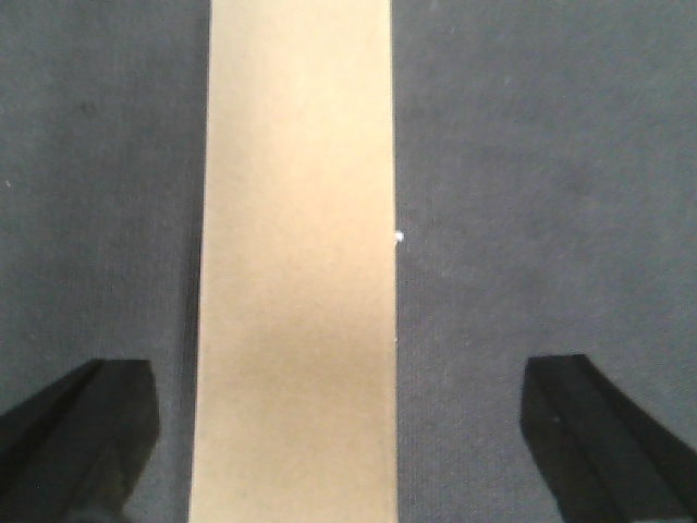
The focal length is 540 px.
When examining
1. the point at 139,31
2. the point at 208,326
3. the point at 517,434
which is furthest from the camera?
the point at 139,31

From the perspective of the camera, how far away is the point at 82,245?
0.997ft

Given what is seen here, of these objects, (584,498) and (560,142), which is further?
(560,142)

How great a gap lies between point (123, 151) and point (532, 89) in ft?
0.805

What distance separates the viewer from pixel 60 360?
0.293 metres

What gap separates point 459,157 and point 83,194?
218mm

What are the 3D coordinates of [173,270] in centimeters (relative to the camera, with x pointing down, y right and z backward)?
(1.8, -9.0, -30.3)

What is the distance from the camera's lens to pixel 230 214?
0.158 m

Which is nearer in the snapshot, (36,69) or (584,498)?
(584,498)

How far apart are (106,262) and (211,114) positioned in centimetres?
17.3

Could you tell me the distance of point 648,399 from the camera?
30.3 centimetres

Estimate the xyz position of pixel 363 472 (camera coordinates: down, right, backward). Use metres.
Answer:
(0.061, 0.008, -0.141)

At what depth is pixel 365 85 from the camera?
170mm

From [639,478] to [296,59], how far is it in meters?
0.144

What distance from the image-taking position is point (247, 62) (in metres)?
0.169

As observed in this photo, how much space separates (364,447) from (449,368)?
0.170 metres

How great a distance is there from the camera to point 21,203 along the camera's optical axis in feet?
1.008

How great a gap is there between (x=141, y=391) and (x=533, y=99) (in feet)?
0.981

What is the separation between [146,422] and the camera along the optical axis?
100mm

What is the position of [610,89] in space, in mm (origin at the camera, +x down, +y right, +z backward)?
(-91, 169, -332)

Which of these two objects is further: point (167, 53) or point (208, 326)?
point (167, 53)

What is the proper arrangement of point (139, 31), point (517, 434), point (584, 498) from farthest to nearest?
point (139, 31)
point (517, 434)
point (584, 498)

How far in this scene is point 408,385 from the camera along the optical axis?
30.0 cm
